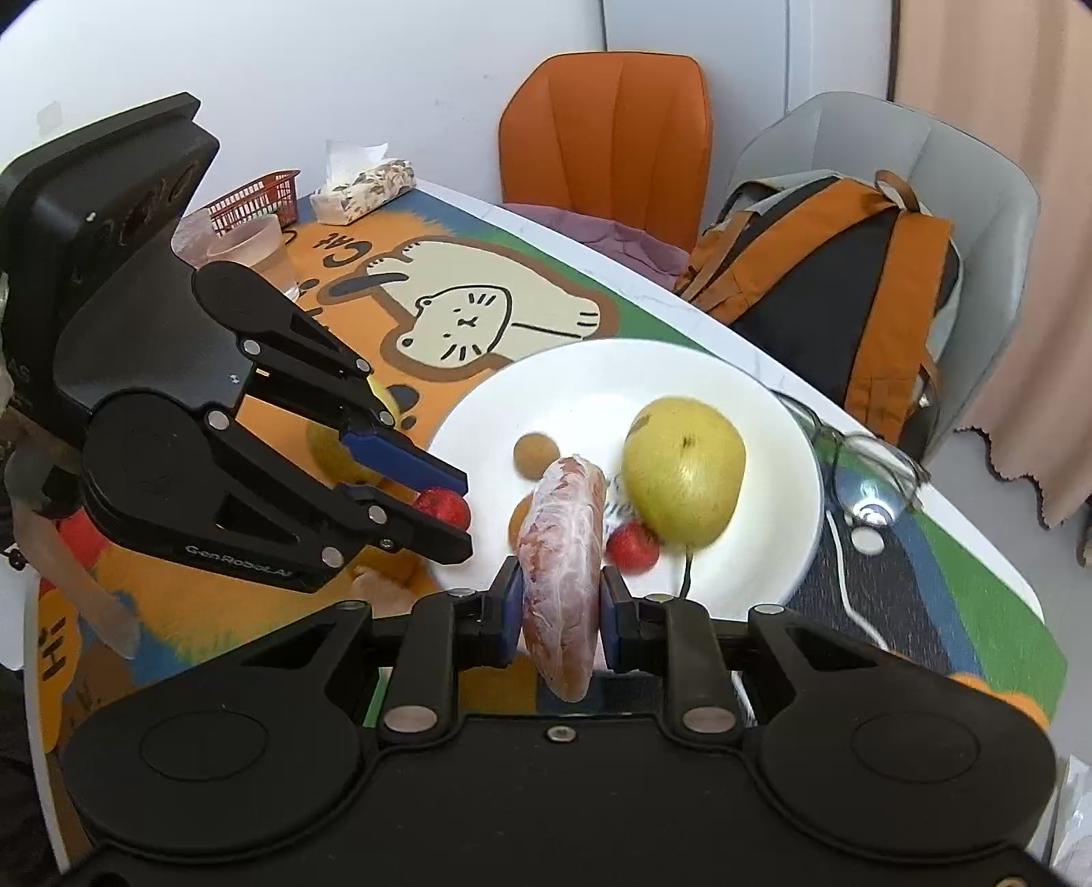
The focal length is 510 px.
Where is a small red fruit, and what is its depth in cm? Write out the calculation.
Pixel: (631, 546)
Endpoints: (616, 528), (651, 568)
Span in the image = √((651 − 616)² + (568 − 528)²) = 53 px
Physical span ≈ 2.6 cm
Distance from the camera = focal length × physical span ÷ span in the image = 510 × 2.6 ÷ 53 = 25.0 cm
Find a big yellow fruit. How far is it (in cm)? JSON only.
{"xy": [684, 457], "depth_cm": 22.4}
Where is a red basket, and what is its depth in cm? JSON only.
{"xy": [267, 195], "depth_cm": 65.3}
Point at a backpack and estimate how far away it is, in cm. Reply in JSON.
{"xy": [836, 275], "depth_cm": 48.4}
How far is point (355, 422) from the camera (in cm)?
19.0
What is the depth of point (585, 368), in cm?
31.9
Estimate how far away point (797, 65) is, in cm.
63.6
